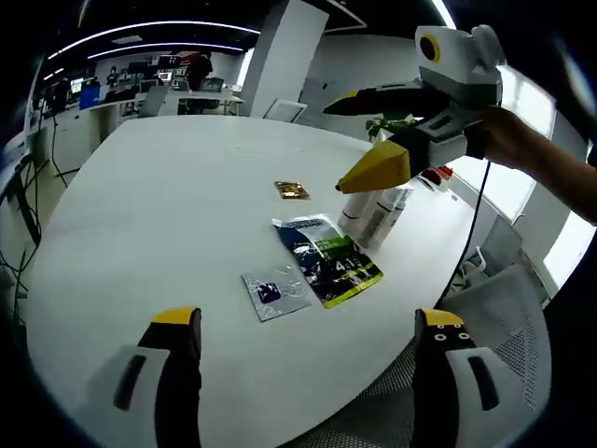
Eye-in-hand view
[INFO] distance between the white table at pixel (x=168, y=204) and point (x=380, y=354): 36.6 cm
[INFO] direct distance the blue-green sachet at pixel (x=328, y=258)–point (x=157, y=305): 23.0 cm
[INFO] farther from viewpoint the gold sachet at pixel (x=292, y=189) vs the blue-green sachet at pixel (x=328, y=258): The gold sachet
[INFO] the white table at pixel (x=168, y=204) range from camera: 26.5 cm
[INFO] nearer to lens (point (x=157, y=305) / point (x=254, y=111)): Point (x=157, y=305)
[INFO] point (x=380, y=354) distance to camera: 17.9 cm
